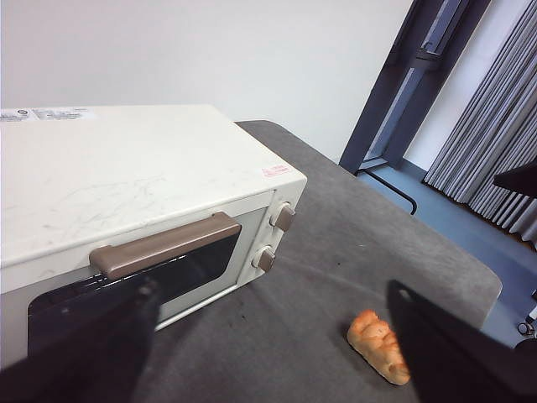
Depth reading at the beige bar handle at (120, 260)?
A. 44 cm
B. 28 cm
C. 18 cm
B.
I need to line up with the beige bar handle. How far sideways?
A. 12 cm to the left
B. 12 cm to the right
A.
